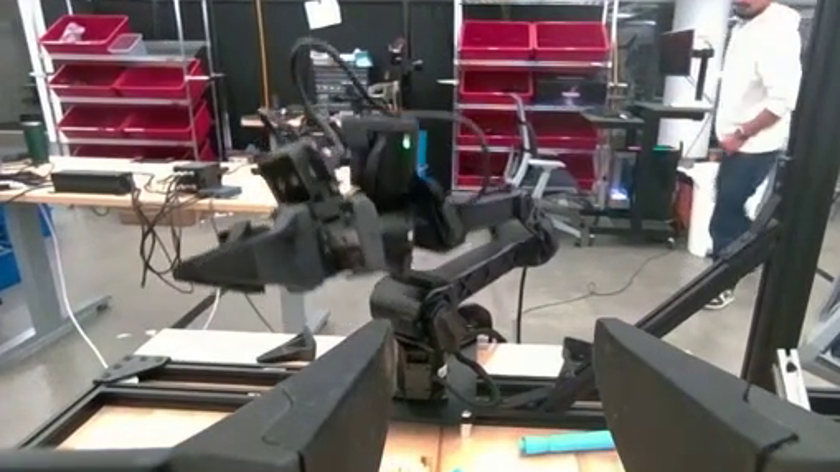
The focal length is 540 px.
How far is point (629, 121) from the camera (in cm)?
373.1
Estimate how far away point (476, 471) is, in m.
0.518
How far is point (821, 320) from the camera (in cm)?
151.3
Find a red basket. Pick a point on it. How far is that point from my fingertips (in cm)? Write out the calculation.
Where the fingertips would meet: at (499, 347), depth ~ 11.0 cm
Red basket: at (106, 25), depth ~ 368.7 cm
Ahead = object depth - fingertip depth = 368.7 - 11.0 = 357.7 cm
Right of the fingertips ~ -240.5 cm
Down from the fingertips ~ -160.9 cm
Straight-line distance = sqrt(ahead**2 + right**2 + down**2) = sqrt(357.7**2 + (-240.5)**2 + (-160.9)**2) = 460.1 cm
